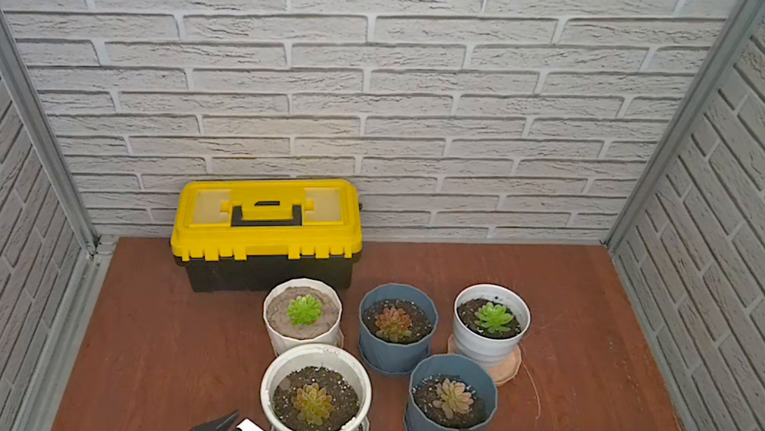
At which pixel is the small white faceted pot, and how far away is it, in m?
(296, 312), 0.949 m
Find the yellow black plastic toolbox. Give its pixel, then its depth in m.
(249, 242), 1.018 m
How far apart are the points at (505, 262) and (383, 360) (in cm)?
42.8
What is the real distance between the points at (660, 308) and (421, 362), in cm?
56.8
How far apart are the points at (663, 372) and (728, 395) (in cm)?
16.9
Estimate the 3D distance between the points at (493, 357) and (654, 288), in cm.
42.9
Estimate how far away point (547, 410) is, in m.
0.97
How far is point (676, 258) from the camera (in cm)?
105.3
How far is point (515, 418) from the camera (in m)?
0.96
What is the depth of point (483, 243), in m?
1.26
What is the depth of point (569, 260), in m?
1.21
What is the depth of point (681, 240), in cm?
104.4
